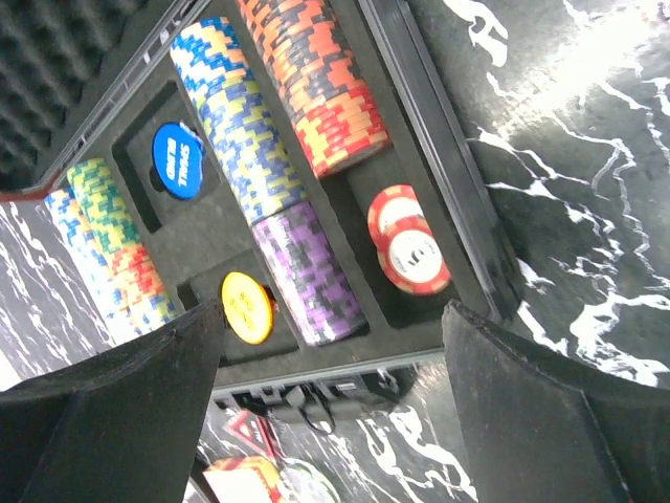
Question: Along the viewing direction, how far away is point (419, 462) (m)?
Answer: 0.29

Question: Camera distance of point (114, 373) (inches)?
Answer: 3

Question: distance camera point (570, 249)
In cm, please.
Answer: 20

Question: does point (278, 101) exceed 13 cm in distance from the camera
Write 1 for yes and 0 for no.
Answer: 1

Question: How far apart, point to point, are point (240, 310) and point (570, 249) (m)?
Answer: 0.20

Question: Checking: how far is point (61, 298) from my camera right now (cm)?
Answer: 54

